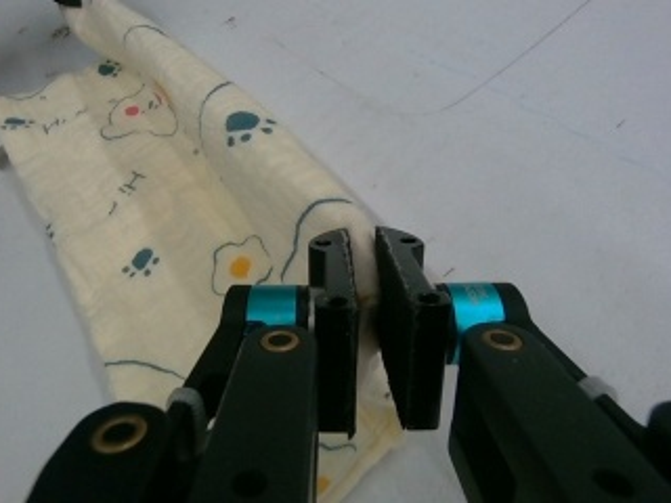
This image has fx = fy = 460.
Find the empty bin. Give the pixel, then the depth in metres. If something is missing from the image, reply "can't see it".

can't see it

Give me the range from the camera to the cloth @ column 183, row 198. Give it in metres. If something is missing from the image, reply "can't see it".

0.204 meters

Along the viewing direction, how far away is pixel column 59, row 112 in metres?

0.263 meters

